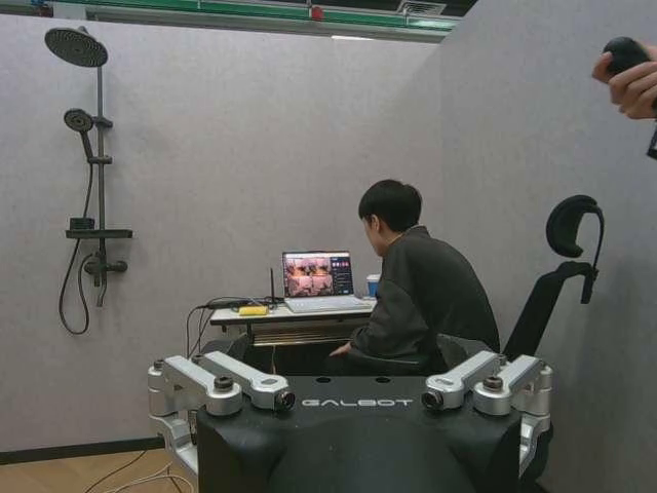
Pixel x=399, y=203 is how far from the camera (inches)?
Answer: Around 51.5 in.
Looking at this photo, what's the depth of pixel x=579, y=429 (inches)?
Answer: Around 53.6 in.
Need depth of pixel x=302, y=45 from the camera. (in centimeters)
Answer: Around 218.5 cm.
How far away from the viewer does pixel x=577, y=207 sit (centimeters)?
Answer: Around 101.1 cm.
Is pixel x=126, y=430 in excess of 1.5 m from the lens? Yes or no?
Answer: Yes.
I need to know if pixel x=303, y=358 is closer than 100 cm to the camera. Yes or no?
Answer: No.
